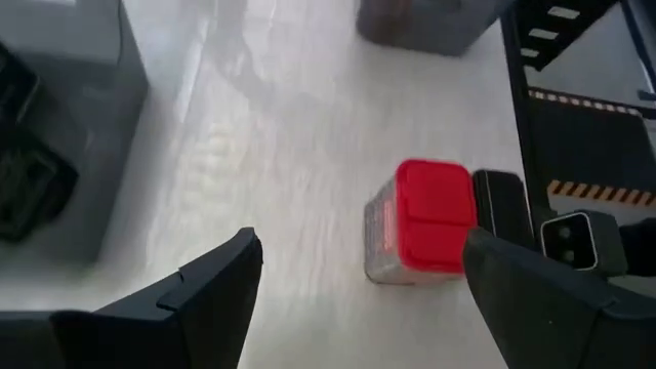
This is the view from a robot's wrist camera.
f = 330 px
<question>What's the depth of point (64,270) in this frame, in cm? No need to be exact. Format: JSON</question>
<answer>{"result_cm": 22}</answer>
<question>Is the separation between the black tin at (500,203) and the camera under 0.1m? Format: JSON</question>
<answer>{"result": false}</answer>
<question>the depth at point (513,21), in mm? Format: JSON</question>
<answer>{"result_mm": 386}</answer>
